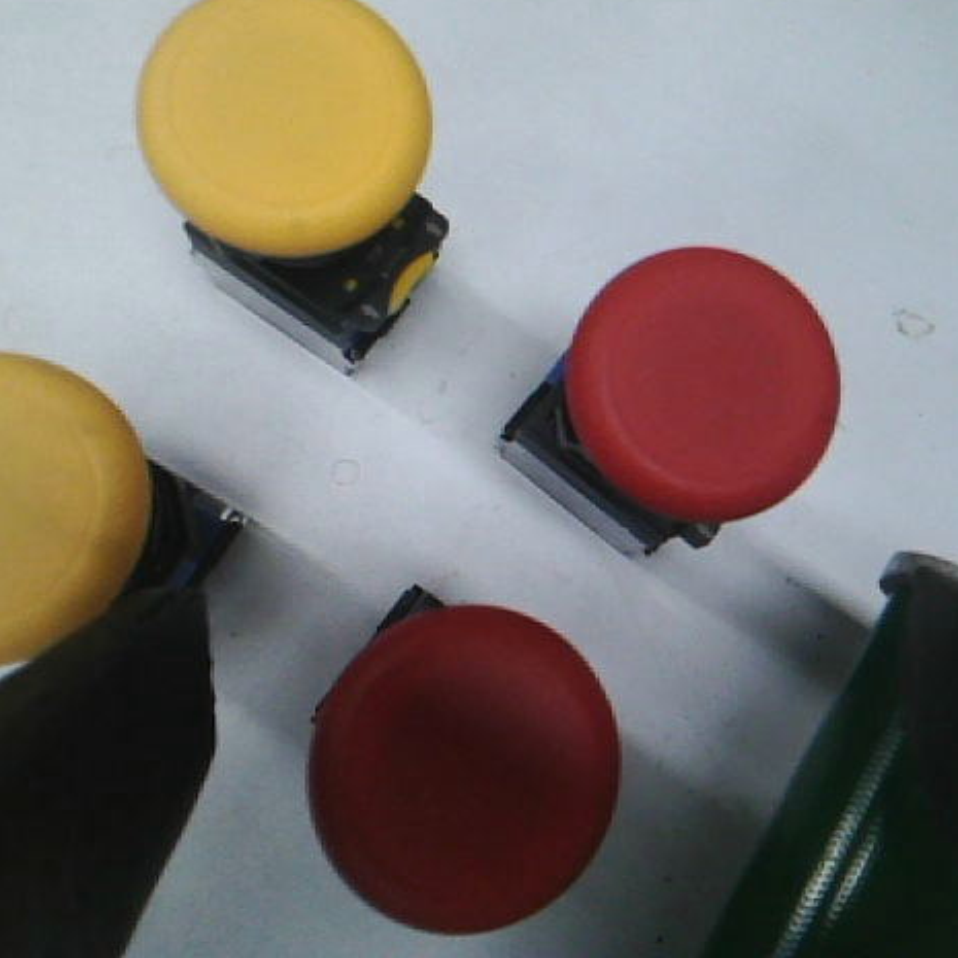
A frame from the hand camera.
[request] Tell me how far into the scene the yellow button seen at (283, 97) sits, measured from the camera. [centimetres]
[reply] 13.4cm.
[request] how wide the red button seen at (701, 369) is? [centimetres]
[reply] 3.7cm.
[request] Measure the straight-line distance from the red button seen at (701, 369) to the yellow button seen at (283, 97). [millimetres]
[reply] 66mm.
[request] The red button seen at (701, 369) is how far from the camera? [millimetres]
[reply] 137mm.
